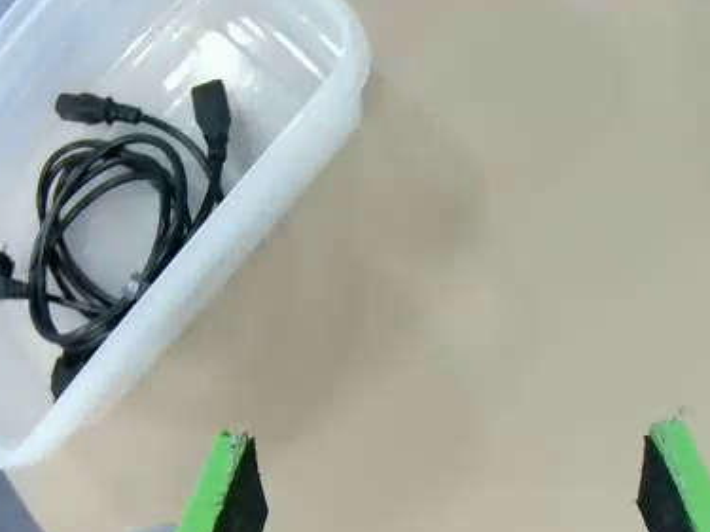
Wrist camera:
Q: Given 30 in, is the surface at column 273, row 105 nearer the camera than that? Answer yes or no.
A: Yes
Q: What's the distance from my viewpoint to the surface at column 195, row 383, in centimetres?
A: 44.7 cm
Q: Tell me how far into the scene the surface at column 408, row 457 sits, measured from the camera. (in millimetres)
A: 416 mm
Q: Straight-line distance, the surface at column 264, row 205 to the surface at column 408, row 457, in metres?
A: 0.177 m
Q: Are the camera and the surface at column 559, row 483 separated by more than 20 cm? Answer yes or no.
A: Yes
